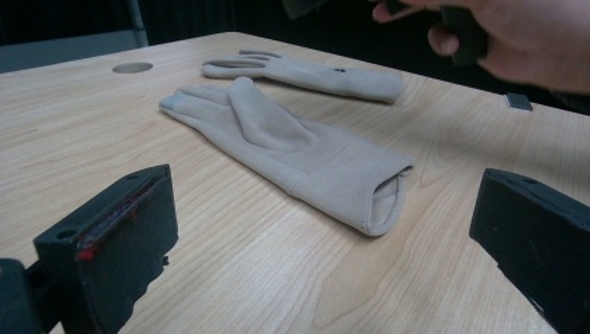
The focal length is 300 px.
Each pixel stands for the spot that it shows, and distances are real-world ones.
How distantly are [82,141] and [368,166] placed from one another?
0.231 m

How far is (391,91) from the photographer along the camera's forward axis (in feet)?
1.106

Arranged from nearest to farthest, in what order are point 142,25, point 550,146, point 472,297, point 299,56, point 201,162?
point 472,297
point 201,162
point 550,146
point 299,56
point 142,25

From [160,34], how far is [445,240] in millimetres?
1366

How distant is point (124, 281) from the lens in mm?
69

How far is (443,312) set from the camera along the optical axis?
0.450ft

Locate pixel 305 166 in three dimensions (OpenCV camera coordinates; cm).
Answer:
(0.8, -0.1, 22.8)

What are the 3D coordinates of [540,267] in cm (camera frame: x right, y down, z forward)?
(5.6, 2.3, 6.8)

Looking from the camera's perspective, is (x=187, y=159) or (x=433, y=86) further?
(x=433, y=86)

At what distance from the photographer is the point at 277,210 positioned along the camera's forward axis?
0.188 metres

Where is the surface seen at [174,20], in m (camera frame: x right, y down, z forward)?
(-0.460, -0.562, 1.146)

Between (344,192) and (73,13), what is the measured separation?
1263 millimetres

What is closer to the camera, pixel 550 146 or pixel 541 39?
pixel 541 39

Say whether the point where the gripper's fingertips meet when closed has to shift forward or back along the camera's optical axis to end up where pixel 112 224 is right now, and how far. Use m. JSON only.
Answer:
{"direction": "back", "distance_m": 0.049}

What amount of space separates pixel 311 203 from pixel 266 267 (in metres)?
0.056

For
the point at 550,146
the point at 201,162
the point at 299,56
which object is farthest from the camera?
the point at 299,56

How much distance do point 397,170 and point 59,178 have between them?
0.779 feet

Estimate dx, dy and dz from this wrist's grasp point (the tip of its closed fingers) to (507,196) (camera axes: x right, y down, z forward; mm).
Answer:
(45, 0, -37)

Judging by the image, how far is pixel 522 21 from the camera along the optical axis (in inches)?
7.16

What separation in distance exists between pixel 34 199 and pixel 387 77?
1.150 feet

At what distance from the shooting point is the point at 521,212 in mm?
72

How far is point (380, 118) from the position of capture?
0.298 m

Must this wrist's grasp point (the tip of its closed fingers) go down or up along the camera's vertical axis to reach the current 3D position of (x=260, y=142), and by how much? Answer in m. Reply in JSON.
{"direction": "up", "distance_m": 0.028}

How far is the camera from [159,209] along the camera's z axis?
84 mm

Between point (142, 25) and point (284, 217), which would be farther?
point (142, 25)

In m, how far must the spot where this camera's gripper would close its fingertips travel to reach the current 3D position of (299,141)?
0.146

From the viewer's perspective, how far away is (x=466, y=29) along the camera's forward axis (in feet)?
0.694
